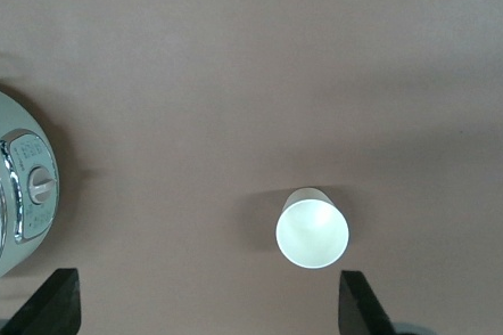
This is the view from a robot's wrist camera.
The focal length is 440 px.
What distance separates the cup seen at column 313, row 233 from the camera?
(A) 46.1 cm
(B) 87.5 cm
A
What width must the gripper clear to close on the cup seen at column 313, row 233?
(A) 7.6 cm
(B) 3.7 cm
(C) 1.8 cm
A
